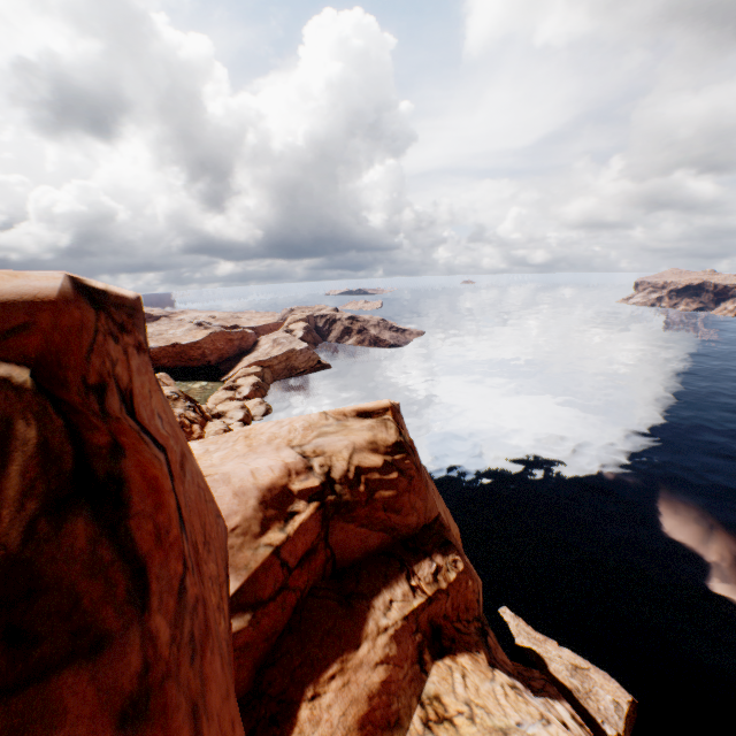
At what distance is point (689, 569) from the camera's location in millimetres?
33344

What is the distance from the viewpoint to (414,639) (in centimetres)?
1373

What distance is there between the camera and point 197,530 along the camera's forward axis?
622 cm

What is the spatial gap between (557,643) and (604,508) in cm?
1930

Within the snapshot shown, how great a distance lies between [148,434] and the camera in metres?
4.68

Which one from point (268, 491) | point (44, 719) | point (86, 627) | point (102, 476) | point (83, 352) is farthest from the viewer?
point (268, 491)

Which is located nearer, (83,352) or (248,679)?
(83,352)

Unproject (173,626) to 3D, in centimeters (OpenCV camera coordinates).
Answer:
(-171, 227, 323)

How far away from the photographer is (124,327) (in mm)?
5195

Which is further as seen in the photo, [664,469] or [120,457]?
[664,469]

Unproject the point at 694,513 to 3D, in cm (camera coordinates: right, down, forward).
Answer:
(3563, 1590, 4022)

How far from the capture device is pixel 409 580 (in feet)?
50.5

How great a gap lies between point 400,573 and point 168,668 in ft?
47.0

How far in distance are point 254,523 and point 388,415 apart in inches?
410

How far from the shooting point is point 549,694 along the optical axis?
16.1 m

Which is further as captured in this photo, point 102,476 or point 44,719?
point 102,476

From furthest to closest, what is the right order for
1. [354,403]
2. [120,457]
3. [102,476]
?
[354,403] > [120,457] > [102,476]

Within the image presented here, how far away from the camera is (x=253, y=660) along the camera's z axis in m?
10.8

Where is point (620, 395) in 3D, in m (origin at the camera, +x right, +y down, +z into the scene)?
(50.03, 5.36, 72.94)

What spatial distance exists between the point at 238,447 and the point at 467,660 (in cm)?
1329

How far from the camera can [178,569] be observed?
366cm

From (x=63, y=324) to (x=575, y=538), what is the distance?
45244mm

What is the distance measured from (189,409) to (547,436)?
5601cm
